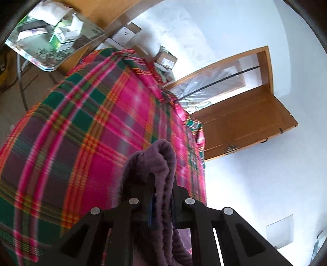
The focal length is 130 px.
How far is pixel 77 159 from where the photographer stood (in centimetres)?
16.6

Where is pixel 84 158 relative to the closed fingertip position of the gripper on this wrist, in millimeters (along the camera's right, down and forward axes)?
(-127, -10, 47)

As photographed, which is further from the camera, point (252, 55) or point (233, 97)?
point (233, 97)

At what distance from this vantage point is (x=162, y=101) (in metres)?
0.52

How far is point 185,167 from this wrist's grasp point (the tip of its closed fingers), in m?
0.39

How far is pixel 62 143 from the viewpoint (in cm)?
14.9

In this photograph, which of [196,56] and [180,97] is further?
[180,97]

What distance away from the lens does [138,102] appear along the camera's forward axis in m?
0.36

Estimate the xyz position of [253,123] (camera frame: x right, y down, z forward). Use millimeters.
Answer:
(1202, -263, 1303)

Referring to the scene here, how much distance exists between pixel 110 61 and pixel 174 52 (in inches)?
45.63

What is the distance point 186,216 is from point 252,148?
178.9cm

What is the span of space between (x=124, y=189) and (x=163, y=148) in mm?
52

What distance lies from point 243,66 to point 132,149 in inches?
81.34

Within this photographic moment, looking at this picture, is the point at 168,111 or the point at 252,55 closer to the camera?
the point at 168,111

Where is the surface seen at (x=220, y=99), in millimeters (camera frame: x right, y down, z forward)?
(1036, -778, 1947)

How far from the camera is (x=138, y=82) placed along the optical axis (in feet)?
1.34

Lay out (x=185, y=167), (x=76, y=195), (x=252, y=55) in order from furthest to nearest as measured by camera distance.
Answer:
(x=252, y=55) > (x=185, y=167) > (x=76, y=195)

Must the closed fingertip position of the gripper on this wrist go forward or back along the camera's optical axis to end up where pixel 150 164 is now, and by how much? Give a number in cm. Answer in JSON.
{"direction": "back", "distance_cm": 2.4}

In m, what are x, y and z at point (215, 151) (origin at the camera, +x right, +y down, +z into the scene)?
(0.666, 0.096, 1.466)

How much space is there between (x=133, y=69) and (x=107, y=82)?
0.17m

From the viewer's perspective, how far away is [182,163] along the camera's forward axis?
486 millimetres

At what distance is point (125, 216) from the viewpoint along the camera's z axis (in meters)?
0.06

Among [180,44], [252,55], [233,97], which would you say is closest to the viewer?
[180,44]

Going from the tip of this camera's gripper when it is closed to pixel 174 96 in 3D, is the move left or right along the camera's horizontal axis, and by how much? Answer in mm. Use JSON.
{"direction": "right", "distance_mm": 58}

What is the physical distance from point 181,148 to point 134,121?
0.27m

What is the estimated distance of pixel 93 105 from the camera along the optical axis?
0.22m

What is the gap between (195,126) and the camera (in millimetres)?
699
